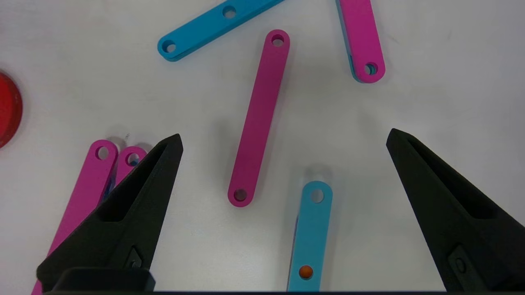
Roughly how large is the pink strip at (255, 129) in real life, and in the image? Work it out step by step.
Actual span ~ 12.8 cm
Edge pixels: (237, 206), (280, 30)
Apparent span = sqrt((280 - 237)**2 + (206 - 30)**2) = 181 px
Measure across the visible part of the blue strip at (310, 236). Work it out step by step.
Actual span ~ 2.0 cm
Edge pixels: (295, 234), (326, 239)
Apparent span = sqrt((326 - 295)**2 + (239 - 234)**2) = 31 px
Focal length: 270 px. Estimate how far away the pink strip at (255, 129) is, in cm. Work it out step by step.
Distance = focal length * actual span / apparent span = 270 * 12.8 / 181 = 19.1 cm
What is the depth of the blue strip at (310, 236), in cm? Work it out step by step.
Distance = focal length * actual span / apparent span = 270 * 2.0 / 31 = 17.4 cm
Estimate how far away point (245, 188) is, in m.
0.18
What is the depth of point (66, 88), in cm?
19.9
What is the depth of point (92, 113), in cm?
19.7
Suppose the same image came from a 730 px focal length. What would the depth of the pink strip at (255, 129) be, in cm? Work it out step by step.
Distance = focal length * actual span / apparent span = 730 * 12.8 / 181 = 51.6 cm
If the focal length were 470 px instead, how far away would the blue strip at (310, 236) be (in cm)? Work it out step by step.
Distance = focal length * actual span / apparent span = 470 * 2.0 / 31 = 30.3 cm
